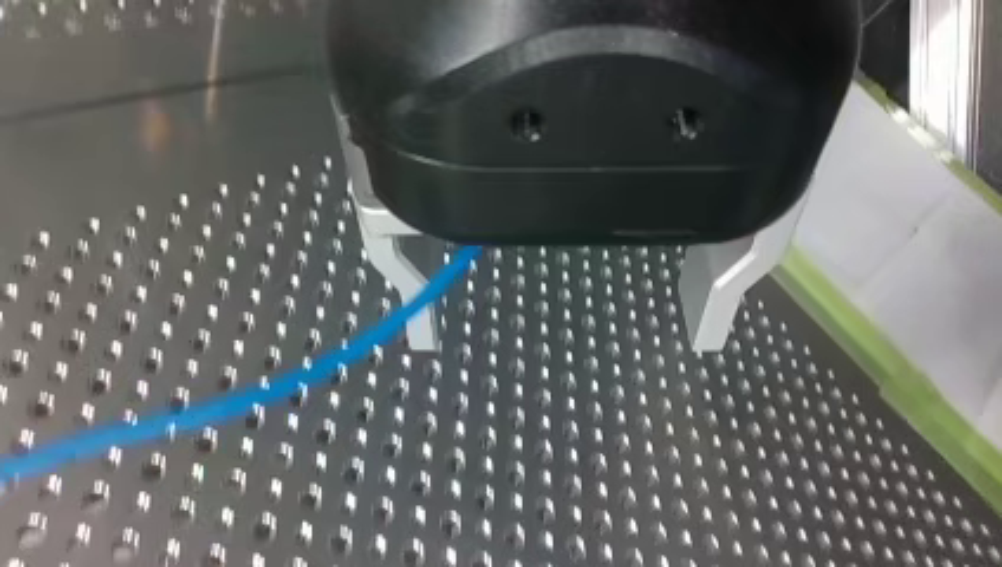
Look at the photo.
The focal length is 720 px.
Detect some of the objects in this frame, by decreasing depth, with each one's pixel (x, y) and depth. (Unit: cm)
- green tape: [877, 93], 79.5 cm
- green tape: [899, 379], 47.7 cm
- blue cable: [93, 442], 25.7 cm

